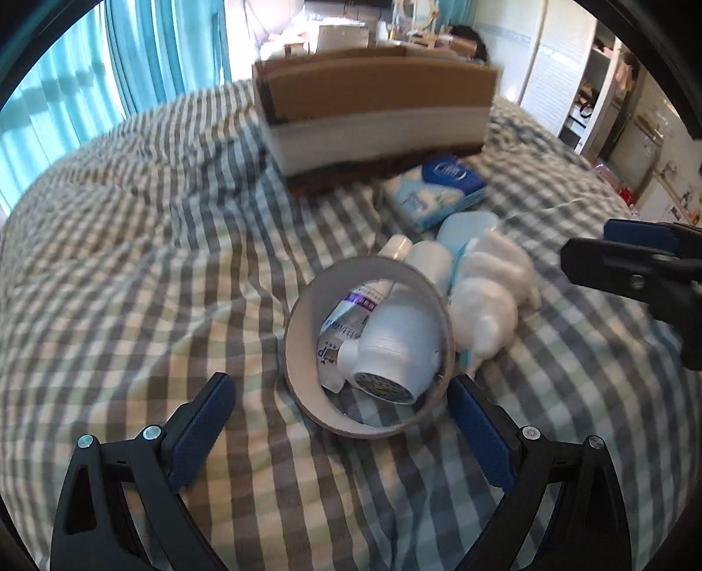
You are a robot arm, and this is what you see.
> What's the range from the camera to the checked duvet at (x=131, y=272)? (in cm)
The z-distance from the camera to the checked duvet at (x=131, y=272) is 16.1 centimeters.
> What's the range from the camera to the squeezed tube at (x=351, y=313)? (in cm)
The z-distance from the camera to the squeezed tube at (x=351, y=313) is 16.2 centimeters.
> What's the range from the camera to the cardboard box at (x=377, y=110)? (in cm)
The z-distance from the camera to the cardboard box at (x=377, y=110) is 16.9 centimeters.
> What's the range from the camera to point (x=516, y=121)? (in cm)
The z-distance from the camera to point (x=516, y=121) is 28.0 centimeters.
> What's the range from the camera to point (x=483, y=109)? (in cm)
The z-distance from the camera to point (x=483, y=109) is 18.6 centimeters.
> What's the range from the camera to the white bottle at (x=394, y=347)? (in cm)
The z-distance from the camera to the white bottle at (x=394, y=347) is 12.0 centimeters.
